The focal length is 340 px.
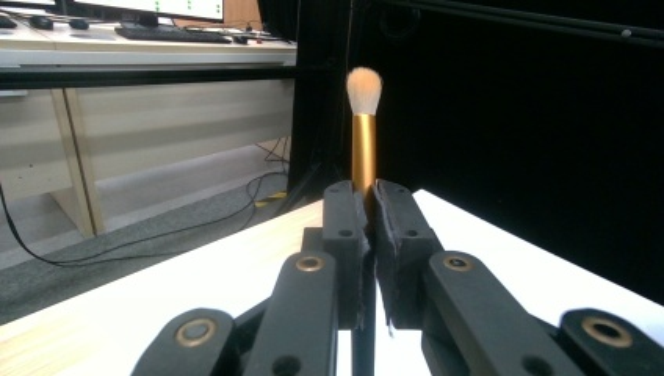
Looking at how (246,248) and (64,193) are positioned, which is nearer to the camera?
(246,248)

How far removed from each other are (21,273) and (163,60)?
903mm

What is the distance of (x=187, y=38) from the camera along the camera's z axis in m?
1.407

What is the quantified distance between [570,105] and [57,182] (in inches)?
66.84

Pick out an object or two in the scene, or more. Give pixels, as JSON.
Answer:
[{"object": "brush", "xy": [362, 133]}]

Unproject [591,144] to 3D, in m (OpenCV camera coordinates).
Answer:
(0.767, -0.128, 1.000)

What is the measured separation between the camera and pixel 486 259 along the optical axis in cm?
50.0

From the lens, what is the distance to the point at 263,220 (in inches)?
67.17

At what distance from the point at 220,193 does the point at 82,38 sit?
3.066ft

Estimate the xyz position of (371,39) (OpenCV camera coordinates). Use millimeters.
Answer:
(164, -621, 1419)

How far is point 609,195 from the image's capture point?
1002mm

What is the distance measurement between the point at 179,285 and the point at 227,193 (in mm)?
1521

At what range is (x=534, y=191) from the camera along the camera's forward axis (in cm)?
114.1

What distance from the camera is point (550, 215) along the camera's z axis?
3.714ft

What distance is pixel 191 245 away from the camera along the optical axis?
1460 mm

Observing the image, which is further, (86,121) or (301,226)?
(86,121)

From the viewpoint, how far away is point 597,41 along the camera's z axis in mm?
931

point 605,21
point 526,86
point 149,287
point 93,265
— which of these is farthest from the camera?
point 93,265
